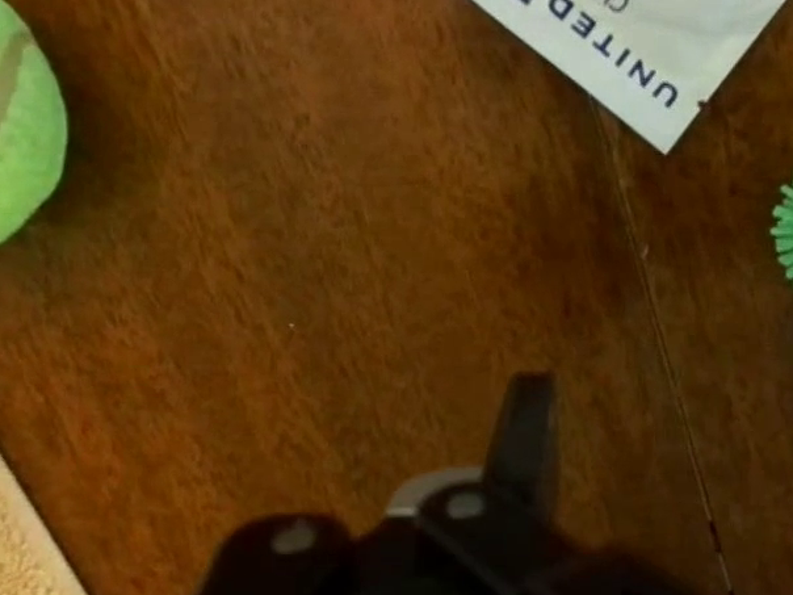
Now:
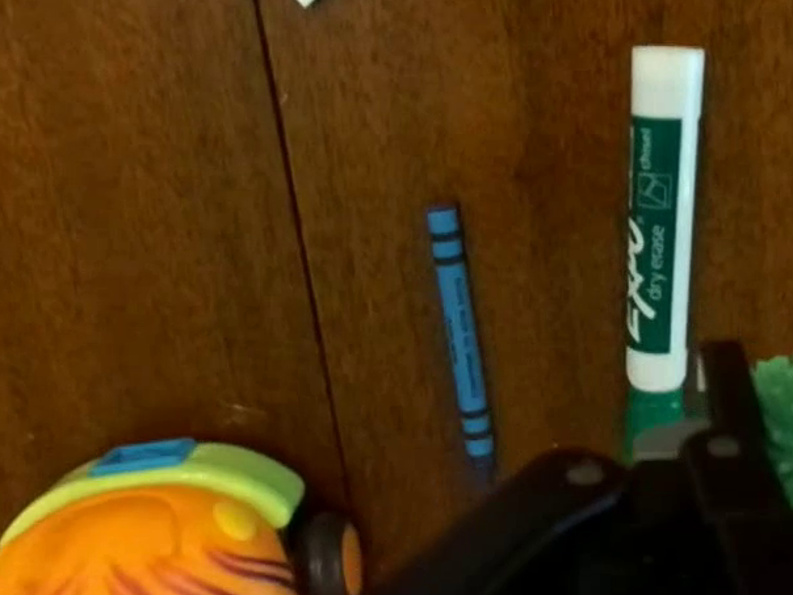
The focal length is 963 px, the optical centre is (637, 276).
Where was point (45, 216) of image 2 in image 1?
[418, 415]
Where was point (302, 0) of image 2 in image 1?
[661, 147]
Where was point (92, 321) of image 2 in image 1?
hidden
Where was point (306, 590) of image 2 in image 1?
out of view
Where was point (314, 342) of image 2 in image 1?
[698, 496]
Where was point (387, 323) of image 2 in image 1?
[772, 464]
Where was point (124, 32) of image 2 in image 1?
[479, 214]
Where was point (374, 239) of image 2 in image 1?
[750, 379]
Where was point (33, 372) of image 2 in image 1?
hidden
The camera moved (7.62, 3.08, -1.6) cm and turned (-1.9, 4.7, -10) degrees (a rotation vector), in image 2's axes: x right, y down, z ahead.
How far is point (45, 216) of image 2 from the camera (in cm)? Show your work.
Match in image 1: (418, 415)
Lens distortion: small
With the camera's turn undone = (418, 415) rotated by (1.9, -4.7, 10) degrees = (316, 338)
Disparity in x = 316 - 45 = 271 px
Pixels from centre = 316 - 637 = -321 px
Depth = (focal length · move right - pixels from centre · move ahead) / disparity = (963 · 7.62 - (-321) · (-1.6)) / 271 = (7338.06 - 513.6) / 271 = 6824.46 / 271 = 25.2 cm
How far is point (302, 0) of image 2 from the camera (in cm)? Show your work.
Match in image 1: (661, 147)
Lens distortion: small
With the camera's turn undone = (661, 147) rotated by (1.9, -4.7, 10) degrees = (607, 114)
Disparity in x = 607 - 302 = 305 px
Pixels from centre = 607 - 637 = -30 px
Depth = (focal length · move right - pixels from centre · move ahead) / disparity = (963 · 7.62 - (-30) · (-1.6)) / 305 = (7338.06 - 48) / 305 = 7290.06 / 305 = 23.9 cm
